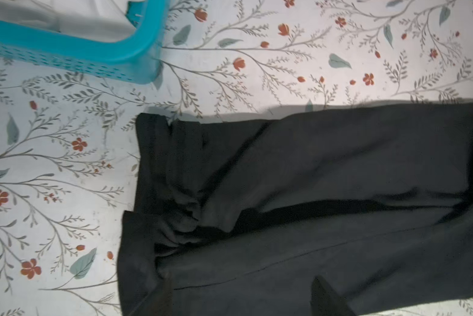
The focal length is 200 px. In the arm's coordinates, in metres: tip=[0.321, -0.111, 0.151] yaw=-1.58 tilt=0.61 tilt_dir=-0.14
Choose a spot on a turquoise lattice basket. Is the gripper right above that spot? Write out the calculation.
Turquoise lattice basket: at (75, 50)
Spot straight below the gripper: (228, 247)
Error right in the image ~ -0.102 m
Error up in the image ~ 0.129 m
Image right, in the arm's axes = (cos(yaw), sin(yaw)) = (cos(-1.58), sin(-1.58)) = (-0.009, -1.000)
Image up, in the arm's axes = (-sin(yaw), cos(yaw)) = (1.000, -0.009)
Move = error right * image right + error up * image up = -0.102 * (-0.009, -1.000) + 0.129 * (1.000, -0.009) = (0.130, 0.101) m
New position = tip + move = (0.321, -0.111) + (0.130, 0.101) = (0.451, -0.010) m
Distance to move = sqrt(0.130**2 + 0.101**2) = 0.165 m
Lined up (within 0.02 m)? 0.165 >= 0.02, so no
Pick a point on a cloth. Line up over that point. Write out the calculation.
Cloth: at (327, 179)
Spot straight below the gripper: (228, 247)
Error right in the image ~ 0.112 m
Error up in the image ~ 0.062 m
Image right, in the arm's axes = (cos(yaw), sin(yaw)) = (cos(-1.58), sin(-1.58)) = (-0.009, -1.000)
Image up, in the arm's axes = (-sin(yaw), cos(yaw)) = (1.000, -0.009)
Move = error right * image right + error up * image up = 0.112 * (-0.009, -1.000) + 0.062 * (1.000, -0.009) = (0.061, -0.113) m
New position = tip + move = (0.321, -0.111) + (0.061, -0.113) = (0.382, -0.224) m
Distance to move = sqrt(0.061**2 + (-0.113)**2) = 0.128 m
Lined up before the move (within 0.02 m)? 0.128 >= 0.02, so no
